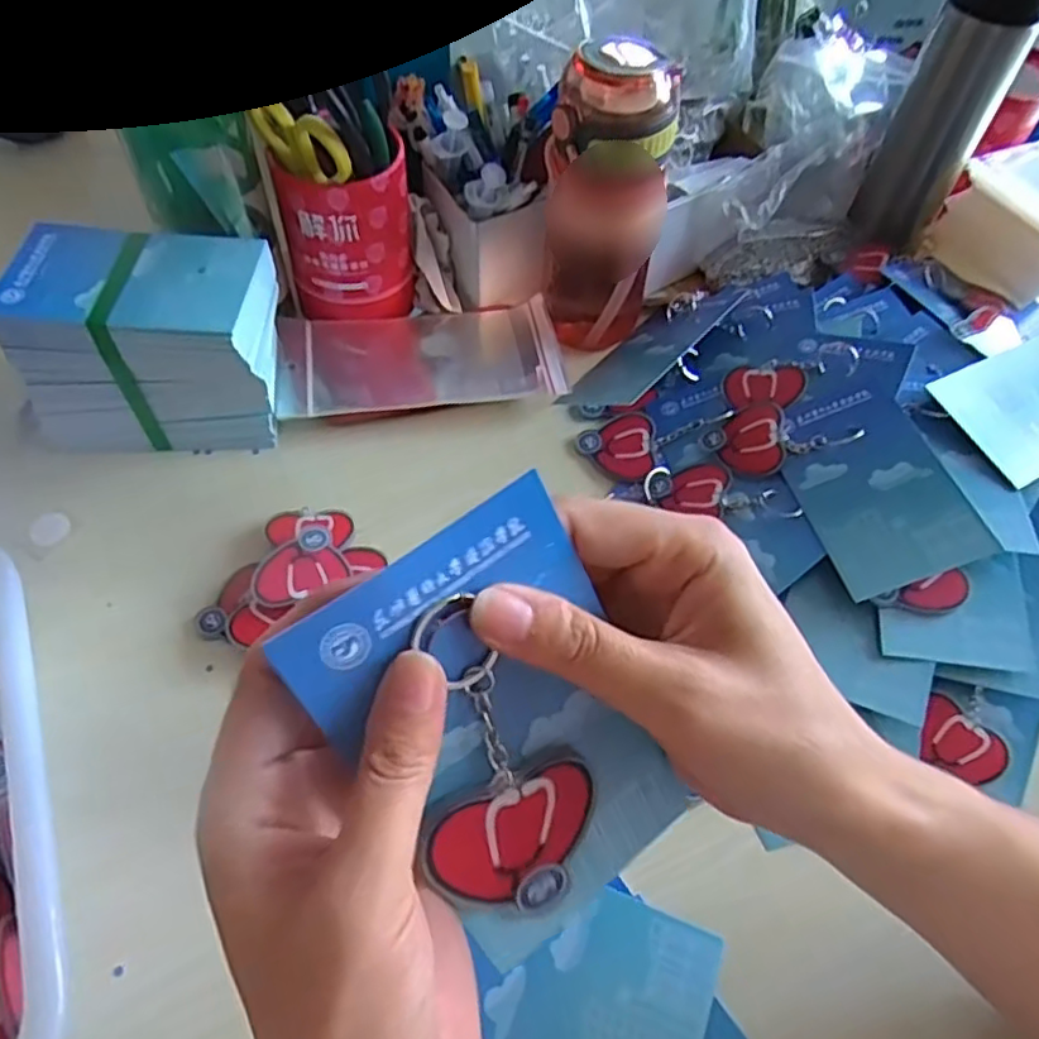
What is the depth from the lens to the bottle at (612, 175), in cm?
51.2
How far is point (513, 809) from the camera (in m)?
0.202
